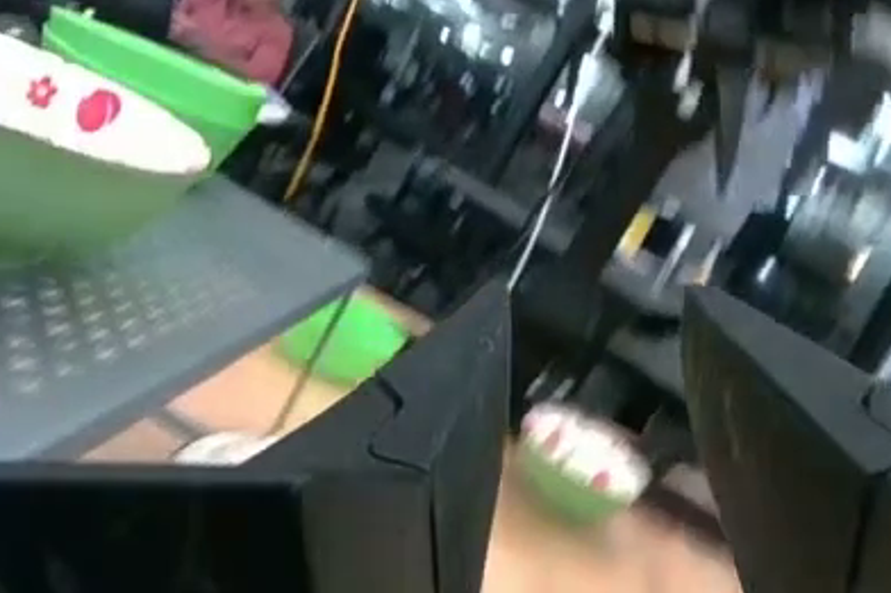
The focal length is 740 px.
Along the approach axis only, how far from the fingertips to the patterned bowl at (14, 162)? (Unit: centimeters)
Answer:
8.6 cm.
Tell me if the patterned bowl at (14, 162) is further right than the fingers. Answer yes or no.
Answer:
No.
